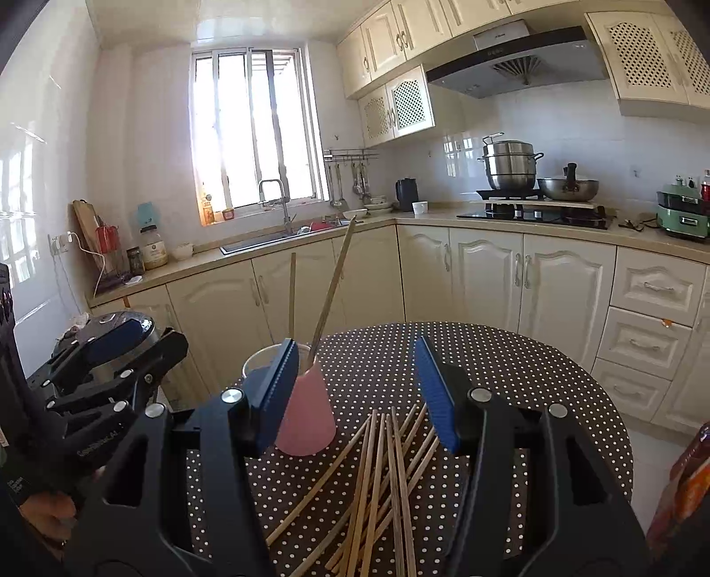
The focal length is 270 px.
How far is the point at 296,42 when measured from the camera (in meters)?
1.59

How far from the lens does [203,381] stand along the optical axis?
1139 millimetres

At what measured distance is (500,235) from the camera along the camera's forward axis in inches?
40.72

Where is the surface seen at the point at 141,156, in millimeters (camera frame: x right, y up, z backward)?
(-1323, 721, -1181)

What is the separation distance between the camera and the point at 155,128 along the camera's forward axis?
1202 mm

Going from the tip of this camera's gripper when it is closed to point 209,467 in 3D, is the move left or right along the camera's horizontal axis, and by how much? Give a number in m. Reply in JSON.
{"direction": "left", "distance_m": 0.036}

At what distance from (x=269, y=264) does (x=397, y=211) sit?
1.12 metres

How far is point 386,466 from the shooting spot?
22.8 centimetres

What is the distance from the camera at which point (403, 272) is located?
5.505 ft

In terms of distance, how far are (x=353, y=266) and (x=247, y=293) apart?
585 millimetres

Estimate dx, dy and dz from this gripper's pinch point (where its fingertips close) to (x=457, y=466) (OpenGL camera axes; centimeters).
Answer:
(10.1, -15.8, -8.2)

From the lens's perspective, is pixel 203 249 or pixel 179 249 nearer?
pixel 179 249

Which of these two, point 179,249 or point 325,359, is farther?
point 179,249

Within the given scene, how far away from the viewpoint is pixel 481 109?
1403mm

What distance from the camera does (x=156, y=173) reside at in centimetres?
126.8

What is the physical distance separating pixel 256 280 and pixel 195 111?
4.353ft

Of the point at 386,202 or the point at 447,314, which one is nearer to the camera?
the point at 447,314

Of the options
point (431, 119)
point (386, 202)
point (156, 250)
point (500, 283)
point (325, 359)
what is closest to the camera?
point (325, 359)

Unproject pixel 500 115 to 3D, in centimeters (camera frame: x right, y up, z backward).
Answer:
(89.1, 97.6, -130.9)

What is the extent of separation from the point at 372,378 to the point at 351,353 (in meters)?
0.08

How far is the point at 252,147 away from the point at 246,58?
782mm

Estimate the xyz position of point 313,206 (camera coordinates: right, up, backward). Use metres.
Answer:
(-0.304, 0.485, -1.909)

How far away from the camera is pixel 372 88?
1.73m

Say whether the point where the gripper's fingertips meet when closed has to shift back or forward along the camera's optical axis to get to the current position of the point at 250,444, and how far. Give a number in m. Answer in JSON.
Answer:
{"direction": "back", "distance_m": 0.068}

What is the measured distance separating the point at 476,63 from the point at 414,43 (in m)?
0.52

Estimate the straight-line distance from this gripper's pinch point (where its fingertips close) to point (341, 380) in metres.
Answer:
0.29

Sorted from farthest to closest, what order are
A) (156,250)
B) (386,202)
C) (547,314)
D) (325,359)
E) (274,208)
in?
(386,202) → (274,208) → (156,250) → (547,314) → (325,359)
